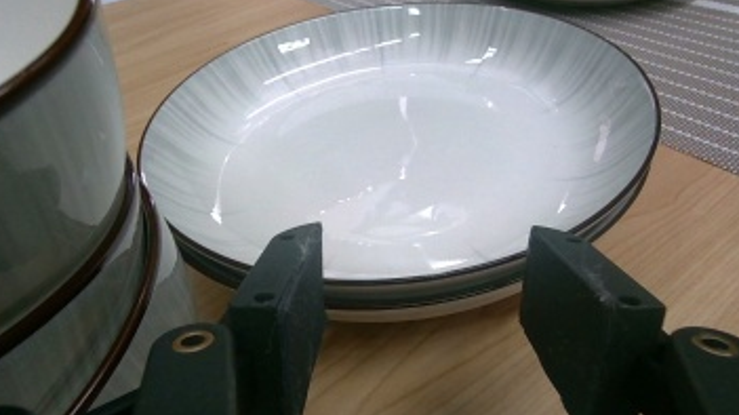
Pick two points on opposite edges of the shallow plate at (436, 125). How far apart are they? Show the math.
Physical span ≈ 16.5 cm
Opposite edges: (141, 153), (655, 140)
Span in pixels = √((655 - 141)² + (153 - 140)²) = 514 px
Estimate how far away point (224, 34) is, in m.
0.335
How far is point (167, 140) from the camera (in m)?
0.170
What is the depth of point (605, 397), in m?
0.073
